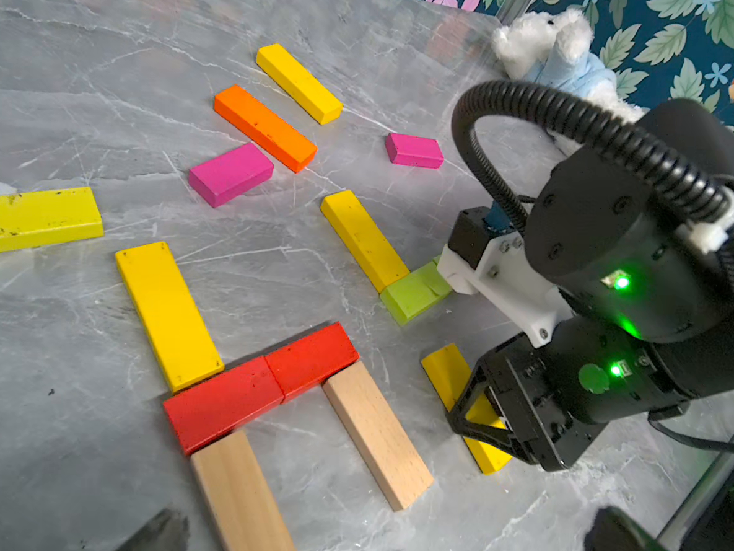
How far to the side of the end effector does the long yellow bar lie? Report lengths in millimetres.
About 139 millimeters left.
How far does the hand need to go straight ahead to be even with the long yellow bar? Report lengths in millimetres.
About 156 millimeters, forward only.
